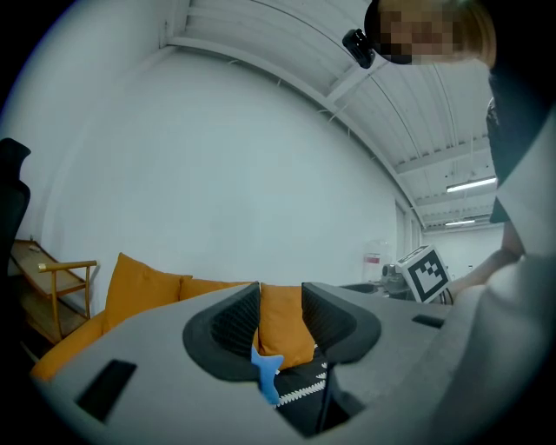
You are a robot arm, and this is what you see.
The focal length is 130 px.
camera depth of the spot at pixel 353,226 = 123.8 cm.
the spot at pixel 309,293 camera distance = 9.7 cm.
estimated depth of the spot at pixel 280,284 = 77.8 cm.
camera-to-spot at pixel 191,292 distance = 45.2 cm.
the spot at pixel 287,109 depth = 106.0 cm.
the spot at pixel 365,209 depth (from camera) = 141.3 cm.
measured distance the spot at pixel 225,181 to the spot at pixel 309,293 = 76.7 cm.
depth to the spot at pixel 225,181 = 71.9 cm.
